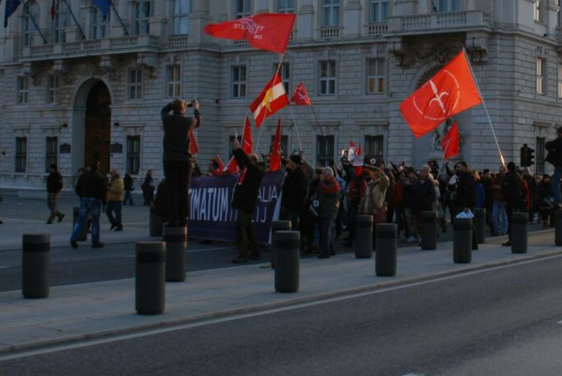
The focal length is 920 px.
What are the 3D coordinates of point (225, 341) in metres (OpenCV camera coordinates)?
(-0.55, 1.56, 9.78)

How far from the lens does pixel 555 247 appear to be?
20.8 m

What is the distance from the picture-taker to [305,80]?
1964 inches

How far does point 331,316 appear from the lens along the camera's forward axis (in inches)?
444

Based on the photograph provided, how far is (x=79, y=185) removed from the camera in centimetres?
2086

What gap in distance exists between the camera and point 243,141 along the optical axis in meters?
24.8

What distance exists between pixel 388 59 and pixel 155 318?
37.1 metres

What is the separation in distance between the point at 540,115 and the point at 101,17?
93.0ft

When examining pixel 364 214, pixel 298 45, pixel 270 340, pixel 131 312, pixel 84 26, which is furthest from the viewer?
pixel 84 26

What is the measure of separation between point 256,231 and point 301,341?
10.2 meters

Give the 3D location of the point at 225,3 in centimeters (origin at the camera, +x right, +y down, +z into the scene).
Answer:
(-319, -1062, 5346)

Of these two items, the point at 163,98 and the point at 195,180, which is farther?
the point at 163,98

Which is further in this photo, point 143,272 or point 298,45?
point 298,45

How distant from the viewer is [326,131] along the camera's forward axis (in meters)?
49.2

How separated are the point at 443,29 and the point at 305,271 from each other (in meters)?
29.8

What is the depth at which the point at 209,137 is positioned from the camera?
2079 inches

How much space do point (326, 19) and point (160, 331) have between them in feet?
134

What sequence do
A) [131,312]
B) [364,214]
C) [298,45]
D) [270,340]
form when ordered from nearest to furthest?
[270,340], [131,312], [364,214], [298,45]

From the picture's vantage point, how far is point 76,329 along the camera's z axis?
10.4 metres

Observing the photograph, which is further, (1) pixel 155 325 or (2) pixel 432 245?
(2) pixel 432 245

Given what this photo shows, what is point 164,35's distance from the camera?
54.5 m

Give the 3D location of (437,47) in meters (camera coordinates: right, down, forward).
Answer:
(7.66, -6.89, 44.52)

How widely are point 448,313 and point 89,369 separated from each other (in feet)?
15.3
